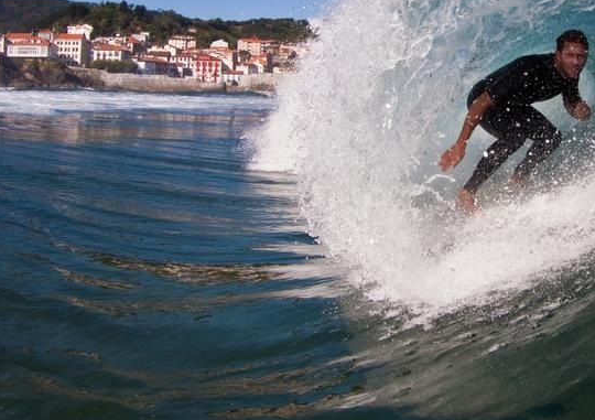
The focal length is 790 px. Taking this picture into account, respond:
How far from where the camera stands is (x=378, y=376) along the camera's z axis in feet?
11.3

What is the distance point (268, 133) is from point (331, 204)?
12493 mm

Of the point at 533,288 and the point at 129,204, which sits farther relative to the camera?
the point at 129,204

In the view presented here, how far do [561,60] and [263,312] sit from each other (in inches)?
101

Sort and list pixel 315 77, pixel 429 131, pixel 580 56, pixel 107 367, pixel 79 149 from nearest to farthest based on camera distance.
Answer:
pixel 107 367 < pixel 580 56 < pixel 429 131 < pixel 315 77 < pixel 79 149

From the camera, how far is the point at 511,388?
9.92ft

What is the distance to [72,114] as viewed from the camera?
31.4 meters

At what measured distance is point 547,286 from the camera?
12.6 feet

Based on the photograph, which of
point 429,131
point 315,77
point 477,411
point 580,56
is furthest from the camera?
point 315,77

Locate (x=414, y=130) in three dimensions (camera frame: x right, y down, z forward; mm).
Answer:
(920, -621, 6099)

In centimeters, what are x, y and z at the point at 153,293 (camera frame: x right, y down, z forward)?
(-89, 52, 511)

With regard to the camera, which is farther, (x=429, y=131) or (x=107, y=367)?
(x=429, y=131)

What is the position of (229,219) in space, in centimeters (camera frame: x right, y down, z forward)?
(-67, 9, 804)

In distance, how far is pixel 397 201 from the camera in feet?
18.4

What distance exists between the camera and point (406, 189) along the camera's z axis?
5.70 m

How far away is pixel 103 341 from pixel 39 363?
41 centimetres

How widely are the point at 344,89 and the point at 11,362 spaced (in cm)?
342

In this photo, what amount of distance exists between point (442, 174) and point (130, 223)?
3.02 meters

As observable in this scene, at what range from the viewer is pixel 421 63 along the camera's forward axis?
5.82 meters

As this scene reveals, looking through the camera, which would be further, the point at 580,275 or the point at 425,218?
the point at 425,218

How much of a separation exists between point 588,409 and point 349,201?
3.45 meters

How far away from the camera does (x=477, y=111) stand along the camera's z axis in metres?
5.17

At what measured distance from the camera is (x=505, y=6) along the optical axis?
5823mm
